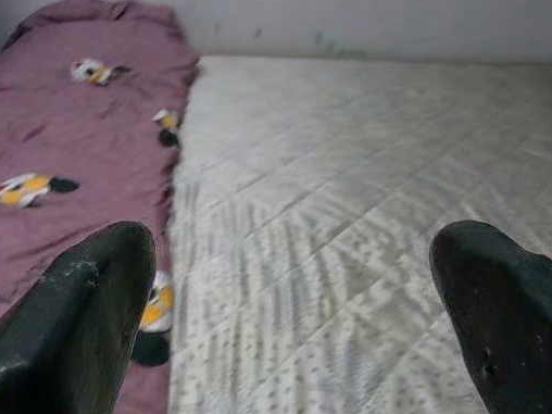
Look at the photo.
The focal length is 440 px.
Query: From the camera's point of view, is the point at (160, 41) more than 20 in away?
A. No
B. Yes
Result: B
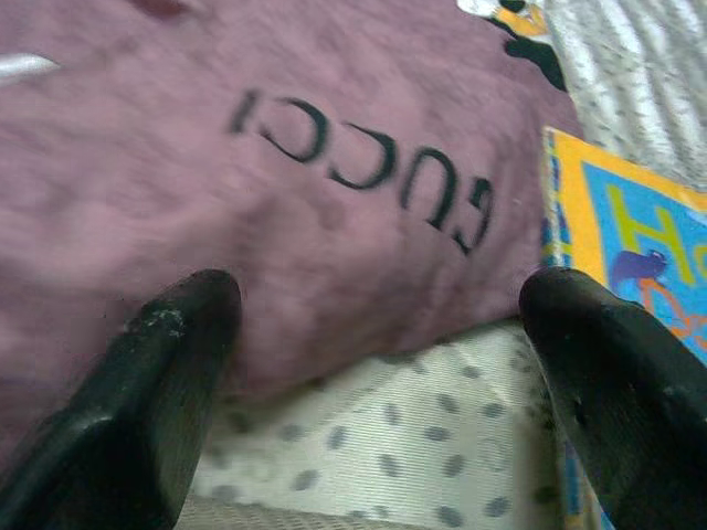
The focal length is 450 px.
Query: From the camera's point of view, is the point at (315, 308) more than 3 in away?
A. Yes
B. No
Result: A
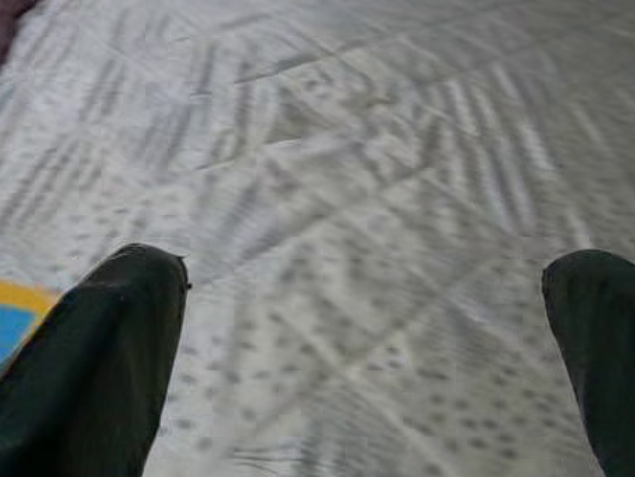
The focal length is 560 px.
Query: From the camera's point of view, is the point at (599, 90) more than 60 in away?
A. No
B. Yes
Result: A
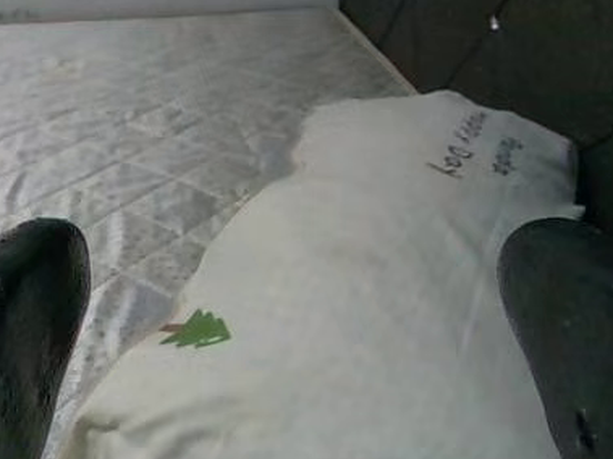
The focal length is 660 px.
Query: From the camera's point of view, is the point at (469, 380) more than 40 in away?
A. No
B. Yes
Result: A
